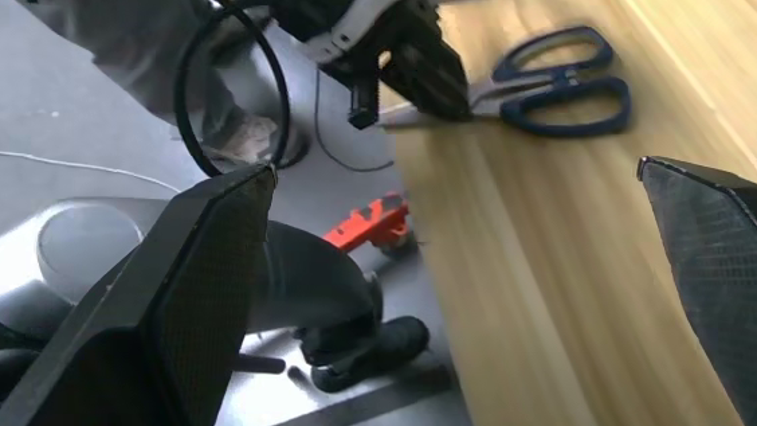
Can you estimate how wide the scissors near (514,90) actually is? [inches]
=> Approximately 3.7 inches.
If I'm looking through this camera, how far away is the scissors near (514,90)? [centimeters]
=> That's 35.0 centimeters.
